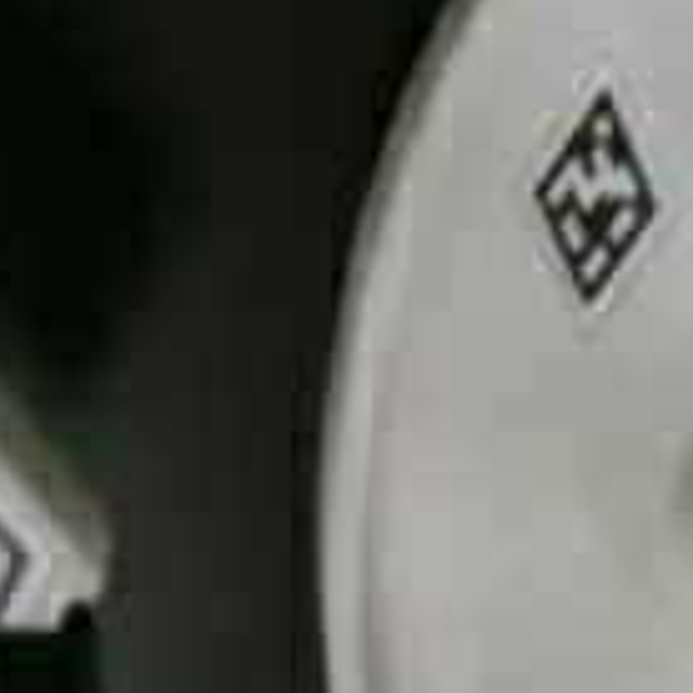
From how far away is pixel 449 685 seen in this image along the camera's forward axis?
7.37 inches

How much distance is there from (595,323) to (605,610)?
4.1 centimetres

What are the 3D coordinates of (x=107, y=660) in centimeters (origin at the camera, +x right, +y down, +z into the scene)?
(-5.2, 3.9, 18.0)

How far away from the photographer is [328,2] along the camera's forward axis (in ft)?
0.51

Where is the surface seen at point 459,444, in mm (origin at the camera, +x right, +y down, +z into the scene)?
(25, 12, 175)

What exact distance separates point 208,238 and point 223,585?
0.148 ft

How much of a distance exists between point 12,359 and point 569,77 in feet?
0.39

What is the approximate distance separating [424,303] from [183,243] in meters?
0.05

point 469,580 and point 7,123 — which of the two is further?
point 469,580

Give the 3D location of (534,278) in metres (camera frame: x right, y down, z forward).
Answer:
(0.041, -0.008, 0.169)

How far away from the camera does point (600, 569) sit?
18.5cm

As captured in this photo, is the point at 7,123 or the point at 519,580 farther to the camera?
the point at 519,580

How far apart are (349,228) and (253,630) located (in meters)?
0.06

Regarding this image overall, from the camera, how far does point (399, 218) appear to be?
0.15m

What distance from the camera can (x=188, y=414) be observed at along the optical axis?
17.0 centimetres

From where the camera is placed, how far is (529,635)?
187mm

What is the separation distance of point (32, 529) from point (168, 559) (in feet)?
0.16

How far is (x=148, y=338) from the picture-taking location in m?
0.17

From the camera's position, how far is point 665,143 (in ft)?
0.54

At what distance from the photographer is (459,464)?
6.93 inches
